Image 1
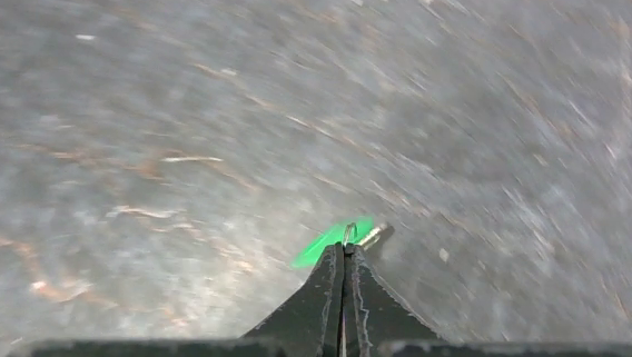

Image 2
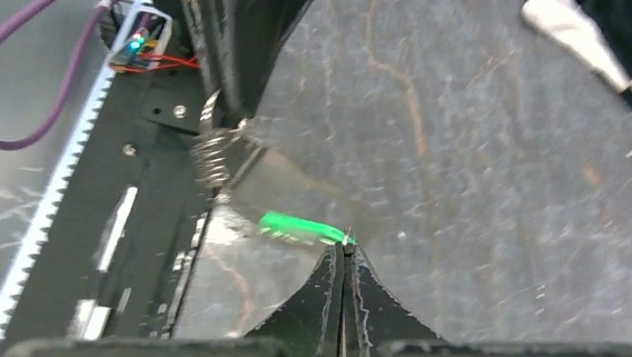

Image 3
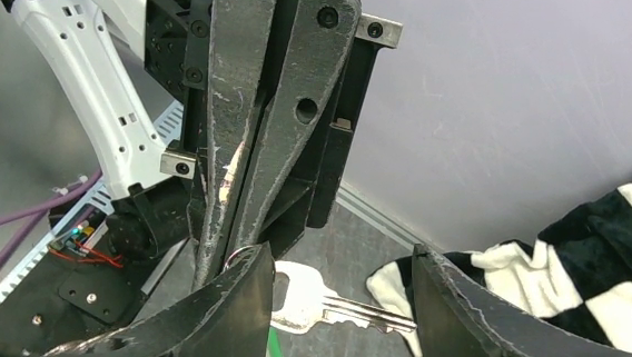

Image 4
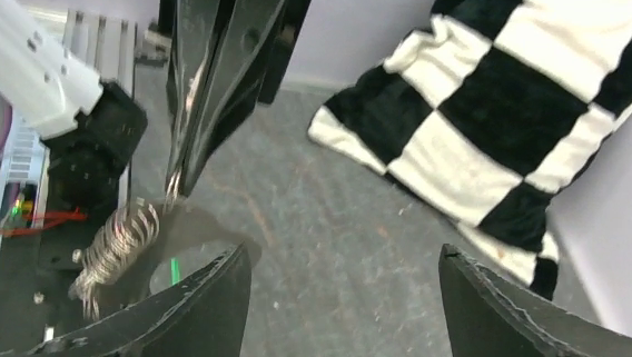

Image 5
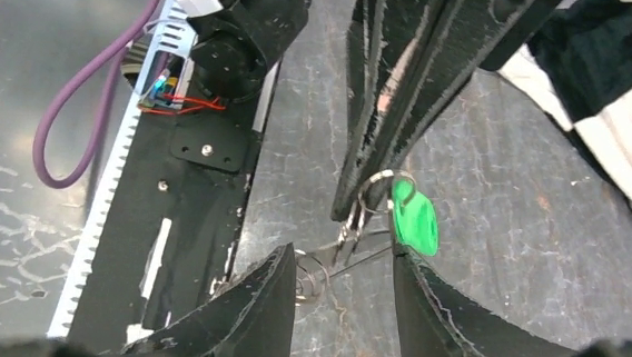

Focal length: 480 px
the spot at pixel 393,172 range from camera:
0.15 m
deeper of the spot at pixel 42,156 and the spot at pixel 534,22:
The spot at pixel 42,156
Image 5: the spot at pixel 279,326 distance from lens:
0.11 m
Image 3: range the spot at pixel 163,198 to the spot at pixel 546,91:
0.48 m
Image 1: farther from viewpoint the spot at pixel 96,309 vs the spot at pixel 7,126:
The spot at pixel 7,126
